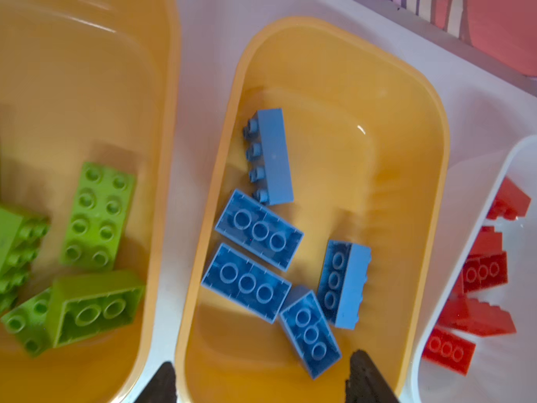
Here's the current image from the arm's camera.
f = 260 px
(1) Suppose this picture is shown in an ordinary, unmirrored preview. Does the chunky blue studded plastic brick at <235, 277> appear on the right or left side of the lime green lego at <2, 250>?
Solution: right
(2) Moving leftward in the image from the chunky blue studded plastic brick at <235, 277>, is the gripper heading toward or away from the lime green lego at <2, 250>?
Solution: toward
